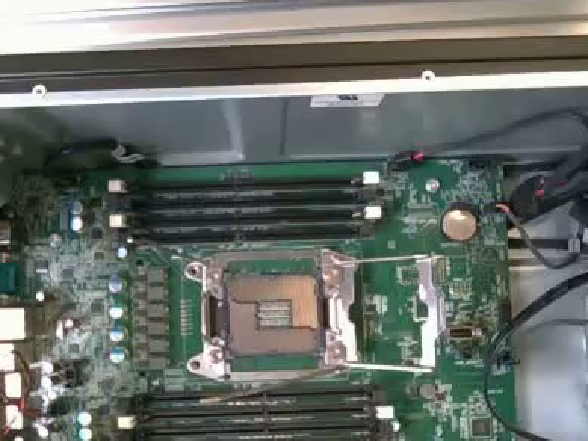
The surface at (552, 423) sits 36.2cm from the camera.
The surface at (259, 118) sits 28.2cm from the camera.
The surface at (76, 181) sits 36.1cm from the camera.
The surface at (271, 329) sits 35.1cm from the camera.
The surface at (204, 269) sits 35.2cm from the camera.
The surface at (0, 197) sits 30.2cm from the camera.
